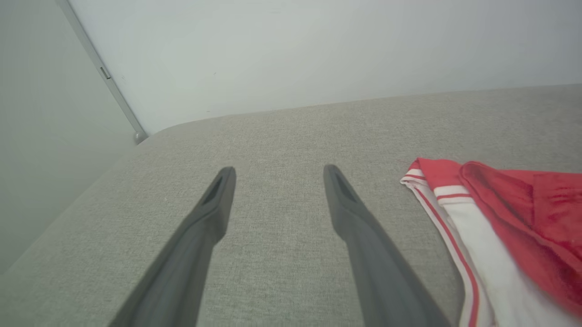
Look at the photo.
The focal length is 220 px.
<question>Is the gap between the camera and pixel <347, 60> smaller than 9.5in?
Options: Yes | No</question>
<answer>No</answer>
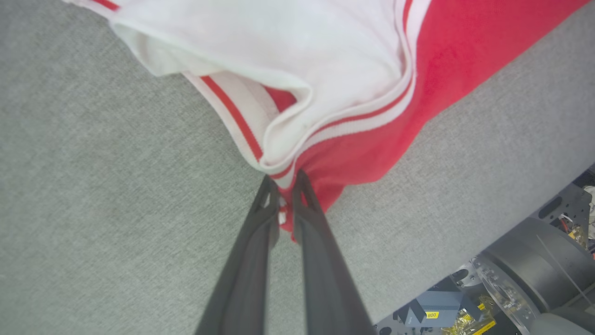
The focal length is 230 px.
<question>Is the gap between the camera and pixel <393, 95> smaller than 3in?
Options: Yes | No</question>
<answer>No</answer>
